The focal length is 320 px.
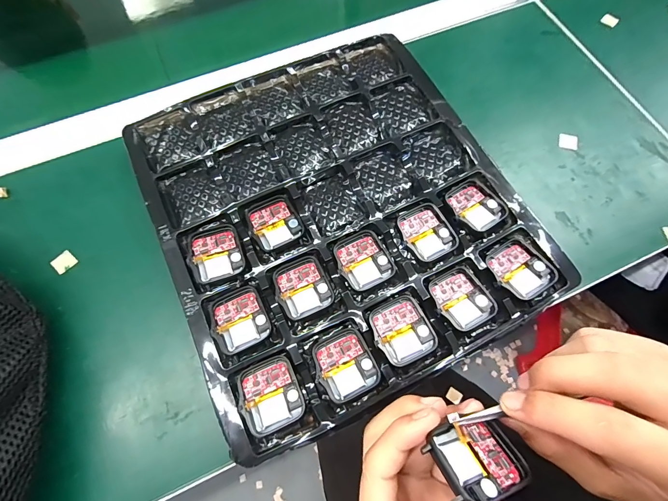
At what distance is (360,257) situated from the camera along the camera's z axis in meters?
0.244

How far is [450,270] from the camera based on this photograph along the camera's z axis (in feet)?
0.801

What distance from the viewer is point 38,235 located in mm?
269

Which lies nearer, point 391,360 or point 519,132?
point 391,360

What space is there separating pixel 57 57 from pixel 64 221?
80.8cm

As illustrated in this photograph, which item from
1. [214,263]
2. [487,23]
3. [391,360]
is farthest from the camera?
[487,23]

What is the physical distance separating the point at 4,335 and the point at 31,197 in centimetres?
14.0

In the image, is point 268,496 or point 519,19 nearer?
point 519,19

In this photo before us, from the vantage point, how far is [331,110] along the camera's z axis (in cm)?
28.8

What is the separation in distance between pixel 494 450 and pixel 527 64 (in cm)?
36.7

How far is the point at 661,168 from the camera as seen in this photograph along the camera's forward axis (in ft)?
0.976

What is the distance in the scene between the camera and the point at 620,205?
0.932 ft

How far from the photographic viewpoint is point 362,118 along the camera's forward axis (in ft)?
0.938

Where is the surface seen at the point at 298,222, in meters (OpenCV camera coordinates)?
(-0.027, -0.021, 0.250)

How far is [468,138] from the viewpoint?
27.6cm

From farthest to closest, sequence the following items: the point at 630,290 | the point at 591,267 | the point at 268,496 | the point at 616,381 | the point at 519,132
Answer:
the point at 268,496 > the point at 630,290 > the point at 519,132 > the point at 591,267 > the point at 616,381

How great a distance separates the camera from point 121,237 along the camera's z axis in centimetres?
27.5

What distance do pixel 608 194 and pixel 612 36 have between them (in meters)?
0.218

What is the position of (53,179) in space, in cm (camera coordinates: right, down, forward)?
(-25.2, -6.4, 29.1)

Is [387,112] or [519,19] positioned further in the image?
[519,19]

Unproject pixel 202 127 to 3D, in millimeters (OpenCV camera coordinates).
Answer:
(-116, -109, 285)

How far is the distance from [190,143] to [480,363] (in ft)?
3.052

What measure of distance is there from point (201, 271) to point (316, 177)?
11.6cm
